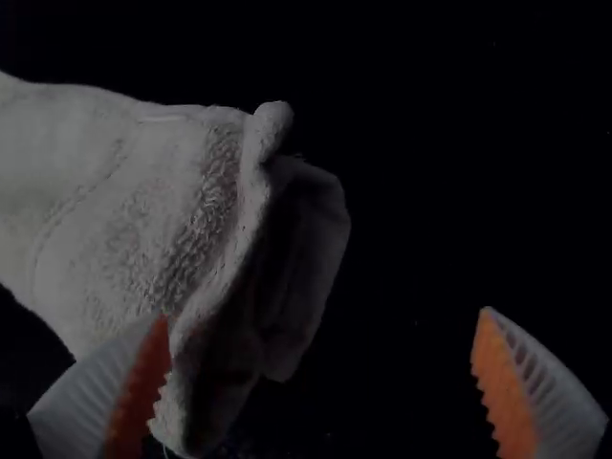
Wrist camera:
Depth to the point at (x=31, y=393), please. 8.1 inches
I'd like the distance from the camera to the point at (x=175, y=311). 5.3 inches
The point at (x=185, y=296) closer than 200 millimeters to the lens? yes
